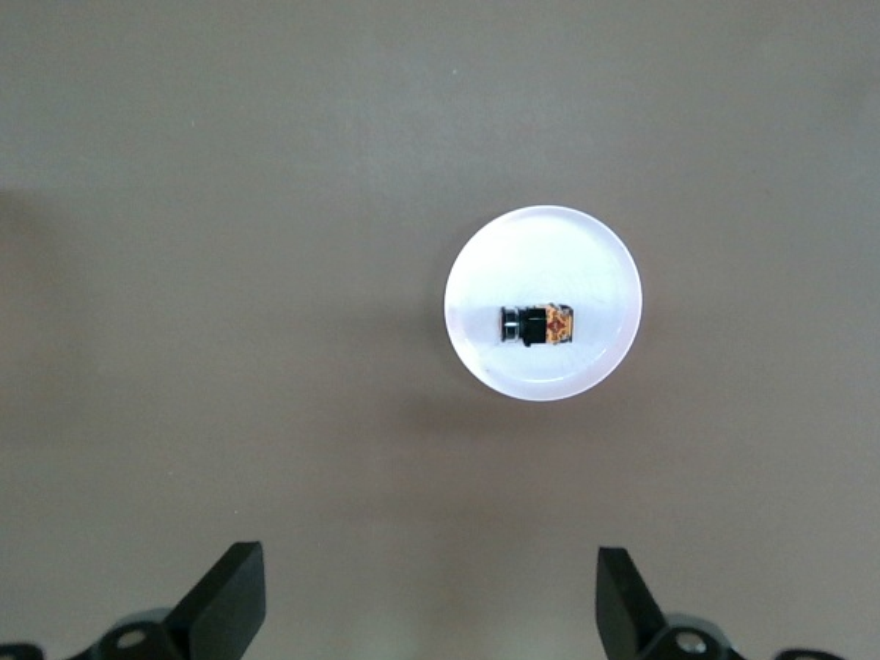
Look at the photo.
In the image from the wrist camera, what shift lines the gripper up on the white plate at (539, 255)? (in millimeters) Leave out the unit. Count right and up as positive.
(77, 109)
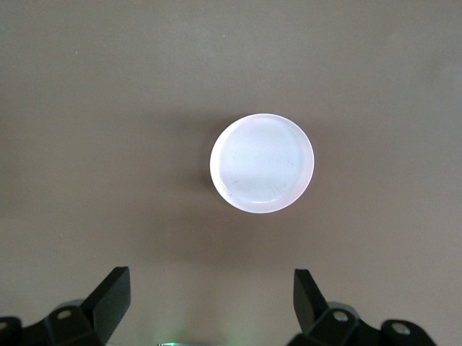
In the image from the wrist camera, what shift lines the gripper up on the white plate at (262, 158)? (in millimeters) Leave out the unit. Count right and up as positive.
(68, 47)
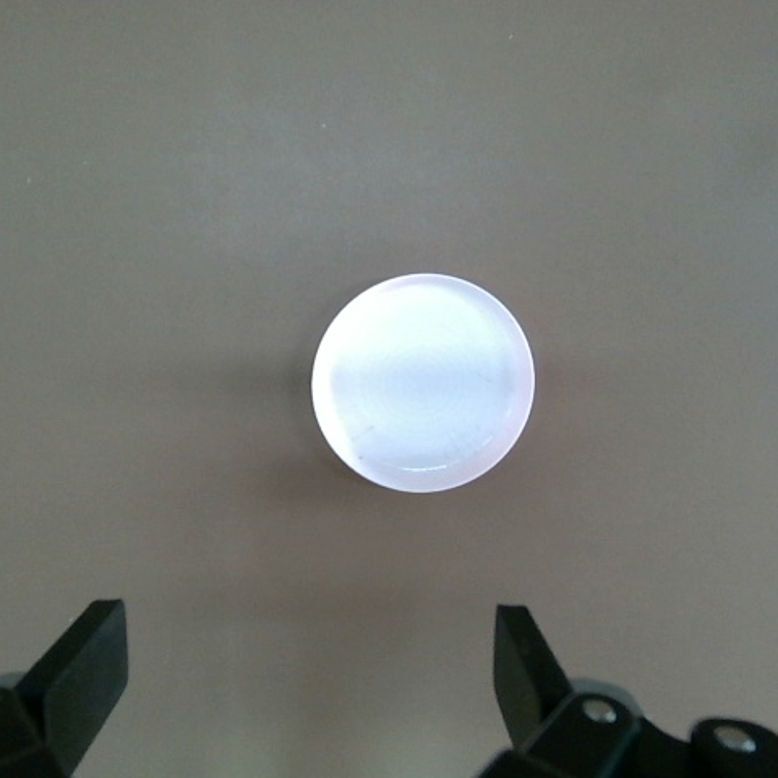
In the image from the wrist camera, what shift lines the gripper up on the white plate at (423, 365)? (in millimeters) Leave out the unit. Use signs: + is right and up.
(71, 38)
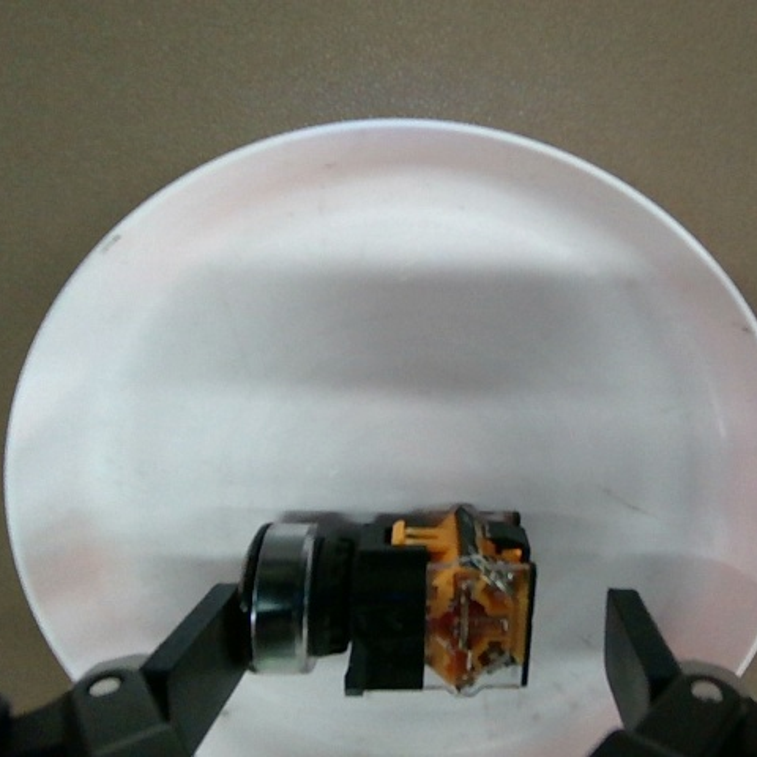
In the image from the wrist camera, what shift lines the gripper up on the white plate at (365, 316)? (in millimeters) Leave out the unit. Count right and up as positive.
(-15, 77)
